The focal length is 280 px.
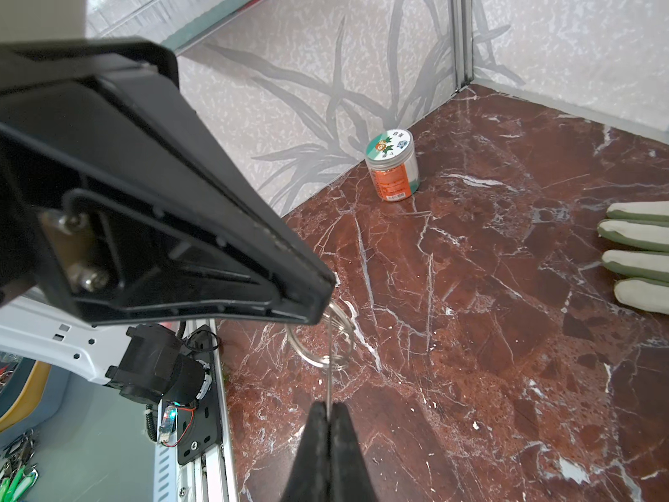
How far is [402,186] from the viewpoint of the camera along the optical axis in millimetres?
502

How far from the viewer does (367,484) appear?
6.1cm

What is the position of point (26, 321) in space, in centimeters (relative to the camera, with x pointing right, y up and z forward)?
(-32.9, -7.0, 28.9)

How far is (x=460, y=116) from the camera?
0.592 m

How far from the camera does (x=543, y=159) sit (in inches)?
17.97

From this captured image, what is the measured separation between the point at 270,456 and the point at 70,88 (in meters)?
0.413

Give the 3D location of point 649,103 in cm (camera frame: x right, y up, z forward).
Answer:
(45.4, 19.9, 42.7)

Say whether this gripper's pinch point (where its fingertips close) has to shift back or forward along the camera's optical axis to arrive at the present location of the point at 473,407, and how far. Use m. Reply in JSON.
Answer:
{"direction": "forward", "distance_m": 0.218}

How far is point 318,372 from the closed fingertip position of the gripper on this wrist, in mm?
325

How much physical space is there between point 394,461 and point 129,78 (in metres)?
0.371

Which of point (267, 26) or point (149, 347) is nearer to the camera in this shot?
point (149, 347)

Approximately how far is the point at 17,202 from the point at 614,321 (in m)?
0.450

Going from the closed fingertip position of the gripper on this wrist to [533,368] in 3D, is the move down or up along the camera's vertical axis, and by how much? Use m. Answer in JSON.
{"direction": "down", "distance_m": 0.068}

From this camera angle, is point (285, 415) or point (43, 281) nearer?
point (43, 281)

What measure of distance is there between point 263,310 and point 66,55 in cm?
8.8

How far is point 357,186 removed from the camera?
592 mm

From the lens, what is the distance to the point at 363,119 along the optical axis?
663 mm

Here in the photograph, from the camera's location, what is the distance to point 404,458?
0.309 m

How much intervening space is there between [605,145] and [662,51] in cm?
11.3

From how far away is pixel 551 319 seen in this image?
0.331 metres

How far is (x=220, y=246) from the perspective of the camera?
7.2cm

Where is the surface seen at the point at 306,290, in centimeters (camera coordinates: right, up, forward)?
(-0.8, -1.0, 7.7)

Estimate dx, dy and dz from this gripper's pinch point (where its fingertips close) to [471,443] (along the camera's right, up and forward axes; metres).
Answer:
(0.145, -0.135, 0.201)

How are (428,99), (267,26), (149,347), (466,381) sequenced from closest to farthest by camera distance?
(466,381)
(149,347)
(267,26)
(428,99)

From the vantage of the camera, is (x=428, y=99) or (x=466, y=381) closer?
(x=466, y=381)

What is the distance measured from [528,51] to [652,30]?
0.178 m

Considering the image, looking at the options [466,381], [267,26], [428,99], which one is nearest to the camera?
[466,381]
